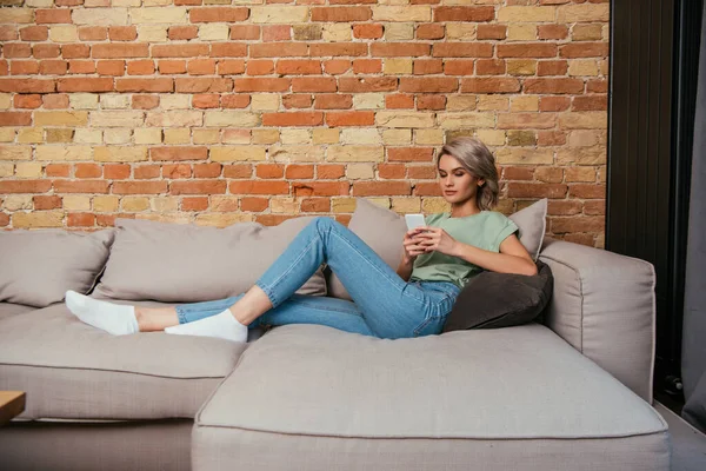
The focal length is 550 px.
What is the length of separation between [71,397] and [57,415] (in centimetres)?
7

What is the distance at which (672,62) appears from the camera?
2.38 metres

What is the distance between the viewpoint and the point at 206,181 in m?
2.64

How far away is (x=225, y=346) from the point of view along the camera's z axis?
160 centimetres

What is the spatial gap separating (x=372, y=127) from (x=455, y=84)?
44 cm

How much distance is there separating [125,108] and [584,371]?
7.54 ft

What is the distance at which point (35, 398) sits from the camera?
4.75 feet

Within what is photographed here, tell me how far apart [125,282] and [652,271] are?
1813mm

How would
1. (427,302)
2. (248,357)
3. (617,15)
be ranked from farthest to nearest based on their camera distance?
(617,15) → (427,302) → (248,357)

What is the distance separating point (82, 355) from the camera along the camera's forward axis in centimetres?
149

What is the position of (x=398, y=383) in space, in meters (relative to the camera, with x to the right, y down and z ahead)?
(0.10, 0.32, 1.20)

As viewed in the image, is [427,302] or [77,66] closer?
[427,302]

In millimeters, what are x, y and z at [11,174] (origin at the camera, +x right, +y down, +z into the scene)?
(-1648, -292, 2656)

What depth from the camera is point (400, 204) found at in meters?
2.62

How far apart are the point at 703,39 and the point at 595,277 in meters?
1.00

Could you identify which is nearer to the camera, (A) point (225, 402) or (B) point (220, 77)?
(A) point (225, 402)

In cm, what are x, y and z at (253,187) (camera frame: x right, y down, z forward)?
(-48, -23, 264)

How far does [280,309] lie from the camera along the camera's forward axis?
6.08ft

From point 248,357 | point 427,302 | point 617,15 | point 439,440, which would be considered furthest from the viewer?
point 617,15

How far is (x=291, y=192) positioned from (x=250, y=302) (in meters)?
0.99

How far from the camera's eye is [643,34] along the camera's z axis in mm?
2439

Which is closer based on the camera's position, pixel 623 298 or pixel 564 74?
pixel 623 298

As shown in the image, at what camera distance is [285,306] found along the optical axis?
185cm
